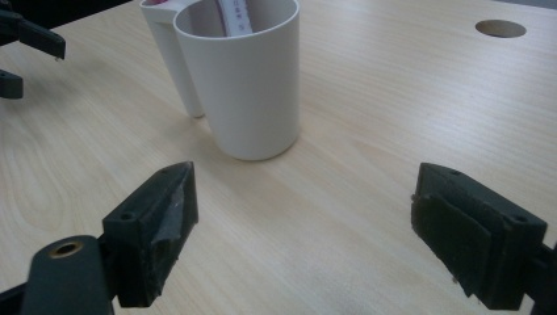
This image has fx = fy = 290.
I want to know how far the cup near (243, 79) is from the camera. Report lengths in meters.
The camera is 0.165 m from the cup near (243, 79).
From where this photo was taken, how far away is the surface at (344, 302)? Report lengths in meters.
Close to 0.146 m.
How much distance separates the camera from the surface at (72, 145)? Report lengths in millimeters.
Maybe 255 mm.
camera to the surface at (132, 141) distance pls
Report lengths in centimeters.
The depth is 25.1 cm.
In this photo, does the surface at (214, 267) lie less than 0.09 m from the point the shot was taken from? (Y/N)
N.
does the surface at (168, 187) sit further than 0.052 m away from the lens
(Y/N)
Y.
